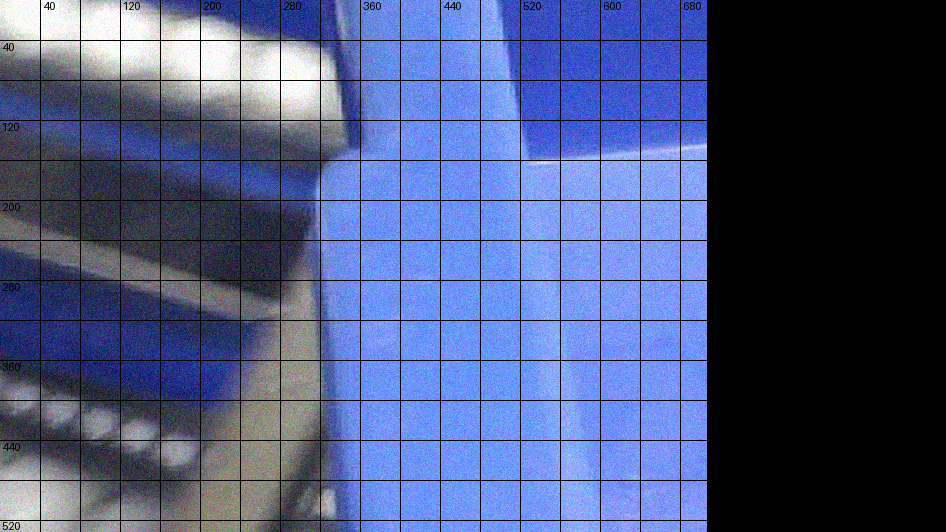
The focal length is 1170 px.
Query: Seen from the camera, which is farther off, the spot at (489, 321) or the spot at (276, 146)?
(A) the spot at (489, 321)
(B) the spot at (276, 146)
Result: (B) the spot at (276, 146)
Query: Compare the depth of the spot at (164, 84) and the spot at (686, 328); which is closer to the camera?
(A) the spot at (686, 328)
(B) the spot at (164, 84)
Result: (A) the spot at (686, 328)
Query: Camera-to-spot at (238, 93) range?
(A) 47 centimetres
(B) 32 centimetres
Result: (A) 47 centimetres
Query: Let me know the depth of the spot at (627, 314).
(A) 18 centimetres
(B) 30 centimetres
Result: (B) 30 centimetres
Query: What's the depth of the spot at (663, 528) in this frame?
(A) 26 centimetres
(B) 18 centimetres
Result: (A) 26 centimetres
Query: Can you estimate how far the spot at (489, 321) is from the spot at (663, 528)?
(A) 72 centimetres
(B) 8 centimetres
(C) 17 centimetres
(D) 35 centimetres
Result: (C) 17 centimetres
